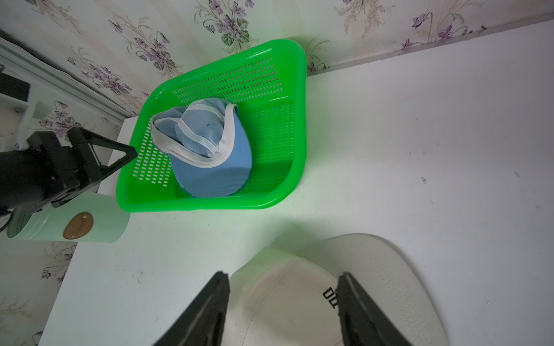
1. With the photo rotated by two full turns, is the brim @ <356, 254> to the left or right of the cap @ <202, 138>?
right
2. If the cap @ <202, 138> tows the brim behind it, which way is the pair heading in the image, right or left?
left
